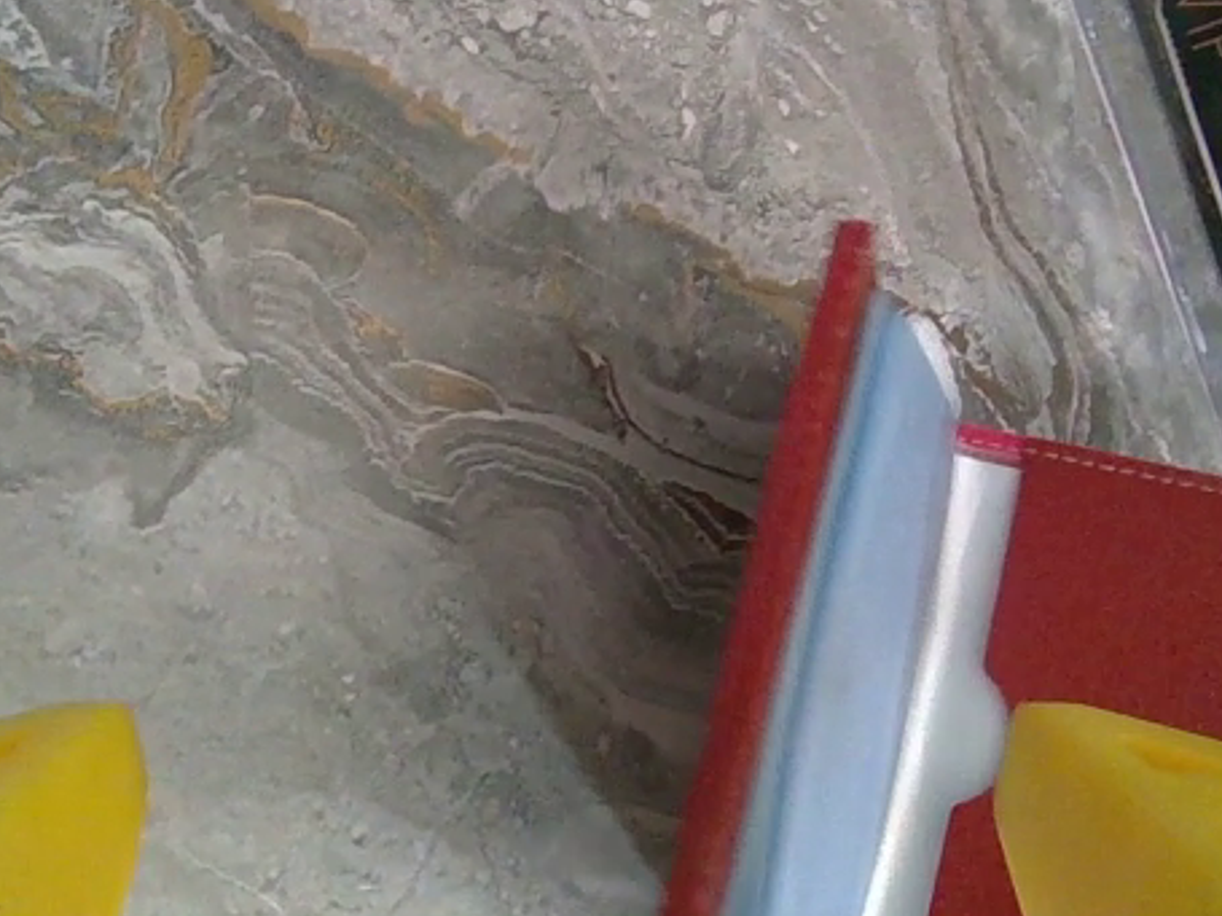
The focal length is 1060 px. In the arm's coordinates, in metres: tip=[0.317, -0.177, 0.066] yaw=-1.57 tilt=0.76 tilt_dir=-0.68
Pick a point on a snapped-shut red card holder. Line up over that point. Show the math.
Snapped-shut red card holder: pixel (1166, 594)
Going straight down, the gripper lands at: (365, 678)
Gap right in the image ≈ 0.110 m
Gap up in the image ≈ 0.008 m
Image right, in the arm's axes = (cos(yaw), sin(yaw)) = (cos(-1.57), sin(-1.57)) = (0.001, -1.000)
Image up, in the arm's axes = (-sin(yaw), cos(yaw)) = (1.000, 0.001)
Move = gap right · image right + gap up · image up = 0.110 · (0.001, -1.000) + 0.008 · (1.000, 0.001) = (0.008, -0.110) m
Goal = tip + move = (0.317, -0.177) + (0.008, -0.110) = (0.325, -0.287) m
Length of the move = √(0.008² + (-0.110)²) = 0.110 m
Lined up to begin with (within 0.02 m)? 0.110 ≥ 0.02, so no
